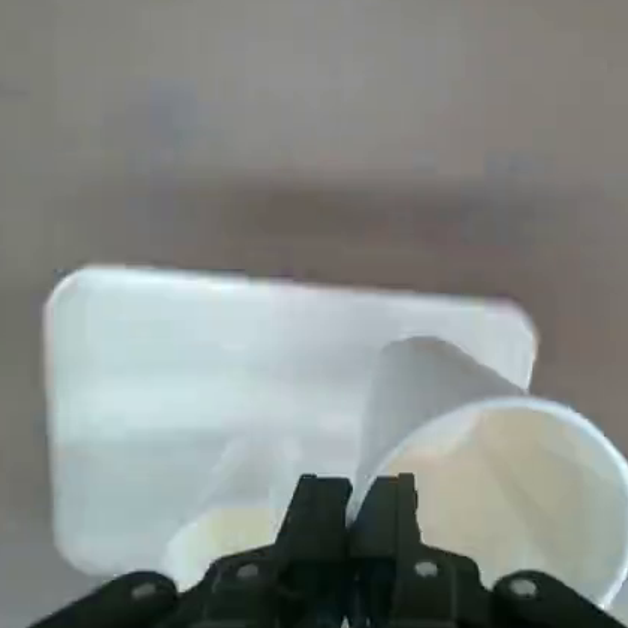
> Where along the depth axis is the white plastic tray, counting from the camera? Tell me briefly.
Somewhere near 37.0 centimeters.
